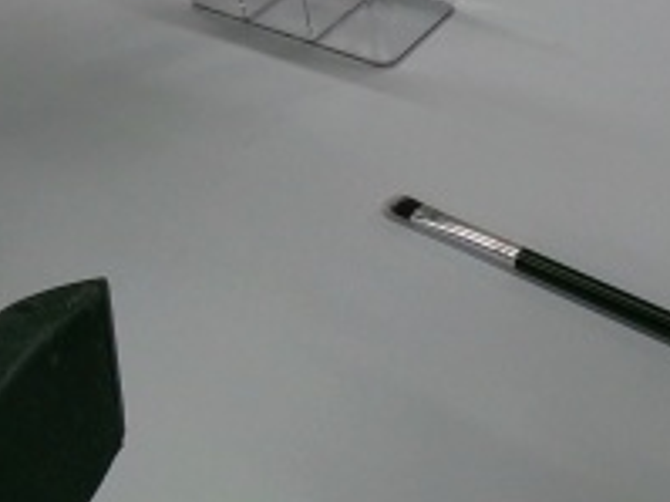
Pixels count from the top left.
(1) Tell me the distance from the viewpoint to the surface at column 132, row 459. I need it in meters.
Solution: about 0.208 meters
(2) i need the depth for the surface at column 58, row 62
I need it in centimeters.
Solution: about 35.8 centimeters
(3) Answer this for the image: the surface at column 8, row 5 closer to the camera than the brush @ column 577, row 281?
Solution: no
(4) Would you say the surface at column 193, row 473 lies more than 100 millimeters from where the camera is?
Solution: yes
